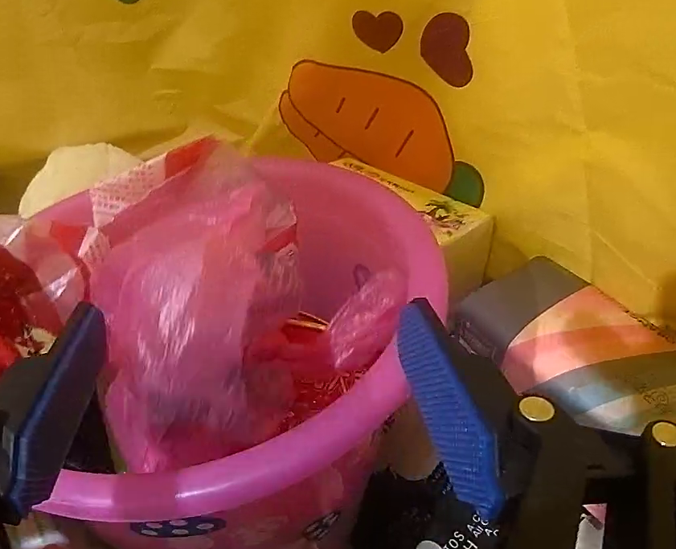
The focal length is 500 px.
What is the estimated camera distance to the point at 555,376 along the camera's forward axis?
0.23 m

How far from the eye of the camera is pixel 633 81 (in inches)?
8.23

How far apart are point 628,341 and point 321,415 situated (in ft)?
0.62

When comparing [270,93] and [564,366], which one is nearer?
[564,366]

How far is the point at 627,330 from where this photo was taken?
0.799ft

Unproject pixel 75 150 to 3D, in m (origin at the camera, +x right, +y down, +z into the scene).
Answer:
(-0.228, -0.104, 0.381)

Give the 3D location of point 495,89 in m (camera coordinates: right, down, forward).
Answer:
(0.103, -0.111, 0.287)

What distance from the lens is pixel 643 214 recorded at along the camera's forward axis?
237 millimetres

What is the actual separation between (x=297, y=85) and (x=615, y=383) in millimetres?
310

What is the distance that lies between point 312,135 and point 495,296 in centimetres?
22.2

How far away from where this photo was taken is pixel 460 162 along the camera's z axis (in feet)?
1.12

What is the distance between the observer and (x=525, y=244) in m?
0.32

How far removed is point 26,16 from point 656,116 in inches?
20.61

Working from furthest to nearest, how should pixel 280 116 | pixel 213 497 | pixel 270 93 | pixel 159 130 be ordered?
1. pixel 159 130
2. pixel 270 93
3. pixel 280 116
4. pixel 213 497

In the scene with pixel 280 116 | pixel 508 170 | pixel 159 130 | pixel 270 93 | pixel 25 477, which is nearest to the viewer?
pixel 25 477

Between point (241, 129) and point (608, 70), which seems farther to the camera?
point (241, 129)

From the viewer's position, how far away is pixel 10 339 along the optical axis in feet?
0.55

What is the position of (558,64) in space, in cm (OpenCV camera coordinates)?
(12.9, -11.0, 24.2)

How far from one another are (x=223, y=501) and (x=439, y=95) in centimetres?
29.3

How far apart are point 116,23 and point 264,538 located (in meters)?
0.47

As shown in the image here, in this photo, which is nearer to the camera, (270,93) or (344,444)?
(344,444)

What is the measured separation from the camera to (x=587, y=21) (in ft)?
0.70

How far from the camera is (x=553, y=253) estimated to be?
0.30 metres
